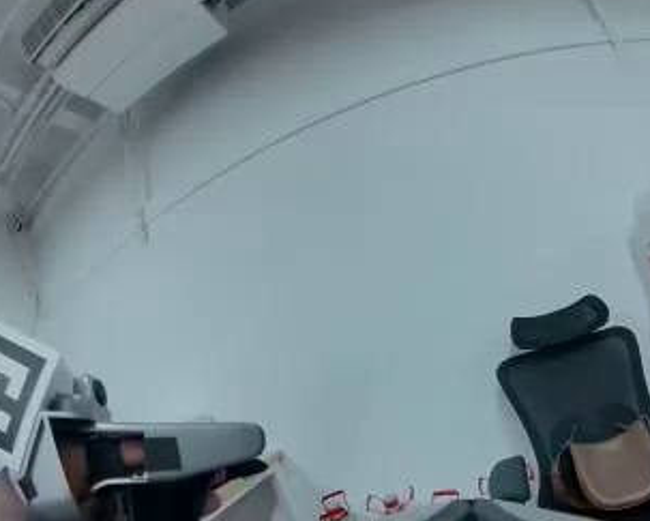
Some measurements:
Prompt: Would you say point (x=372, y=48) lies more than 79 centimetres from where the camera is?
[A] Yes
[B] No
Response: A

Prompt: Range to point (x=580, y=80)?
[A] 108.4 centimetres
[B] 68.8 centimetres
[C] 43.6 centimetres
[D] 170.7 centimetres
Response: A

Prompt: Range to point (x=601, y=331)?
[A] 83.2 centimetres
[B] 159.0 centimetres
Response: A

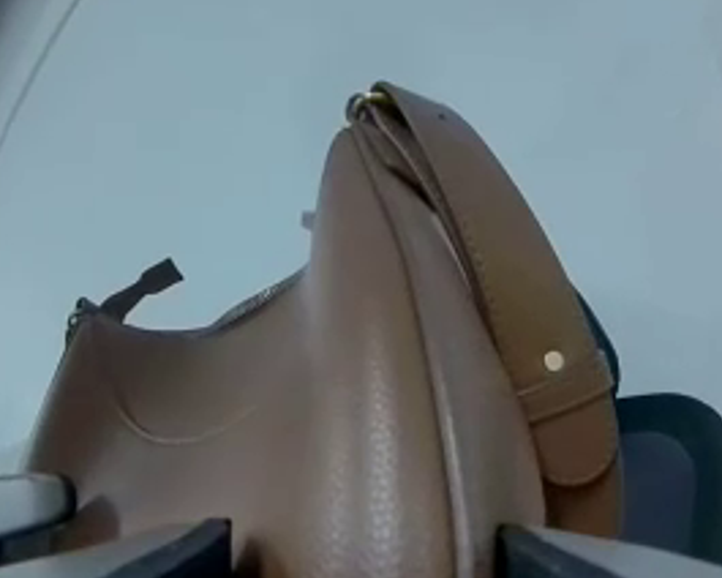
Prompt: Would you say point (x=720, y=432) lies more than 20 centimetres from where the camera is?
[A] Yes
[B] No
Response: A

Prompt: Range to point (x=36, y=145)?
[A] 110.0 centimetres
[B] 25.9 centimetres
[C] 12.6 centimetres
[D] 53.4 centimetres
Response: A

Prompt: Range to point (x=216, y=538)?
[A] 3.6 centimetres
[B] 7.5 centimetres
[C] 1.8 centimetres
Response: B

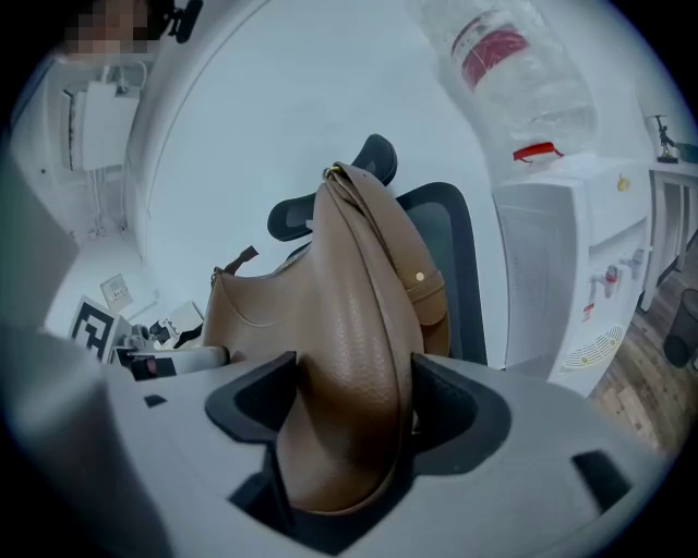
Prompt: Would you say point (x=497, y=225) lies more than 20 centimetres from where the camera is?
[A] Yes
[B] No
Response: A

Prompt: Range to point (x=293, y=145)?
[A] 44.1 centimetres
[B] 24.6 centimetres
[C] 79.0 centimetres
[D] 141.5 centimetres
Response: A

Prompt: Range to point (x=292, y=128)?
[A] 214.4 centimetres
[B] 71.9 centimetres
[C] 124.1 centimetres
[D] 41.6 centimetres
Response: D

